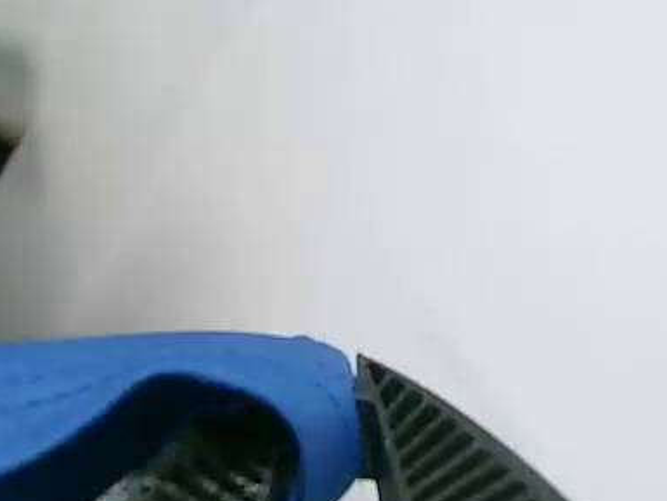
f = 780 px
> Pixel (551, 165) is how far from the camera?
Close to 0.645 m.
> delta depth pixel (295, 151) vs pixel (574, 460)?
Roughly 0.335 m farther from the camera.
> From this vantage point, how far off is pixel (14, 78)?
The depth is 1.368 m.
